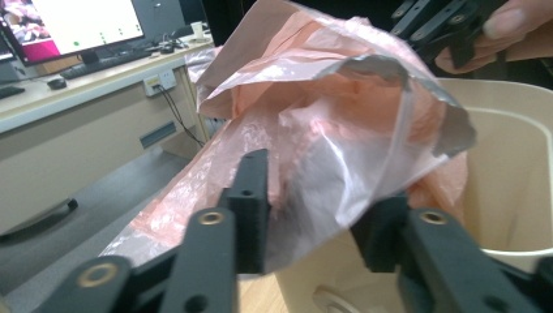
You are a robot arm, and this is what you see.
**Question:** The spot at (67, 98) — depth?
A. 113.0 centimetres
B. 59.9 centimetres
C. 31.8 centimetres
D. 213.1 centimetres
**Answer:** A

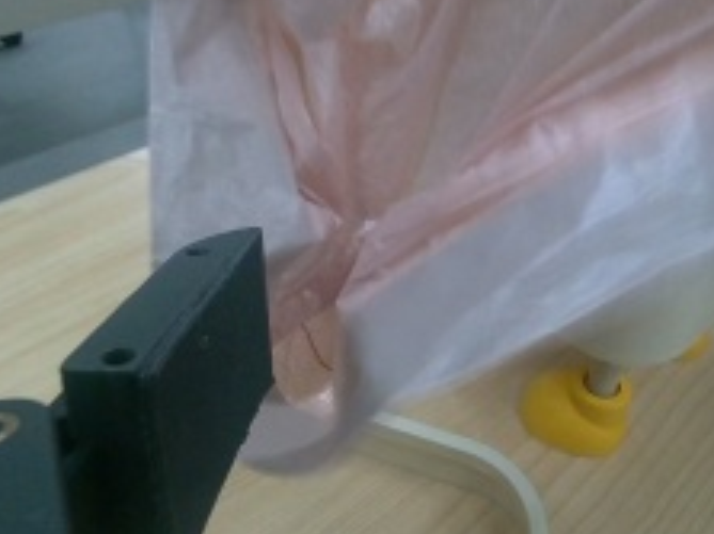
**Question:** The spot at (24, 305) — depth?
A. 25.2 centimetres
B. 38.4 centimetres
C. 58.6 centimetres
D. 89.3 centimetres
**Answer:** B

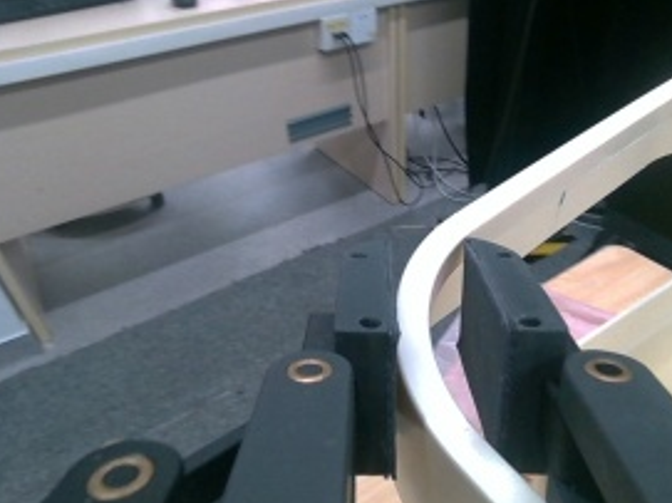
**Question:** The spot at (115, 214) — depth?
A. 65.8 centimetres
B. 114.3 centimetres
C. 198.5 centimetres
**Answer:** C

